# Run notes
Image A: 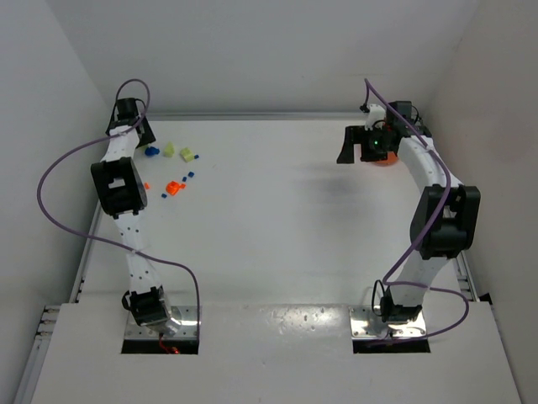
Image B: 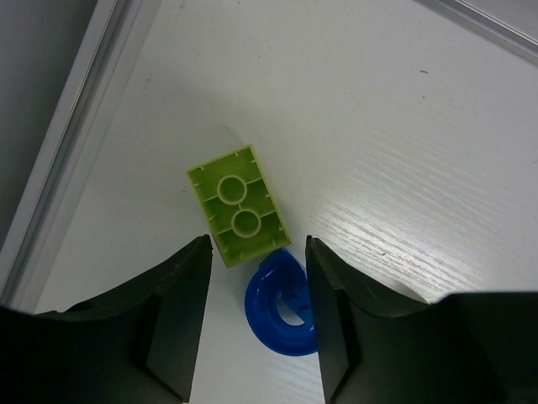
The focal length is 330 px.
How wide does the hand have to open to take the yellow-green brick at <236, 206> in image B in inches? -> 1.2 in or so.
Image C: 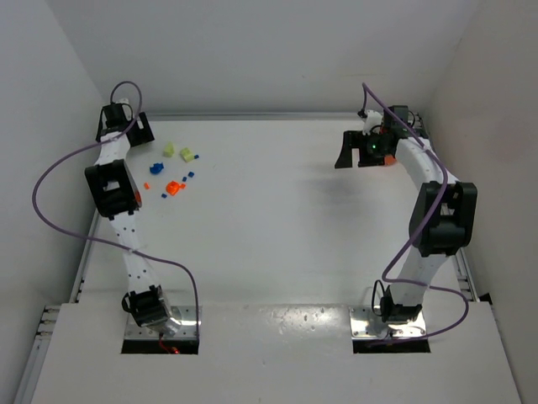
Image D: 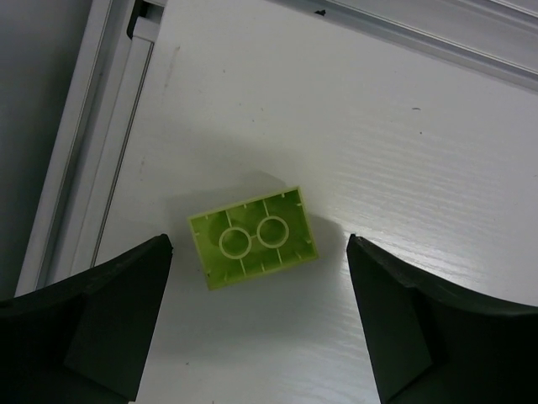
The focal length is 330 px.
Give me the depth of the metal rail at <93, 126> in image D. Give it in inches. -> Roughly 5.8 in from the viewpoint.
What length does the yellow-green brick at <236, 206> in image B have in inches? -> About 1.8 in, I think.
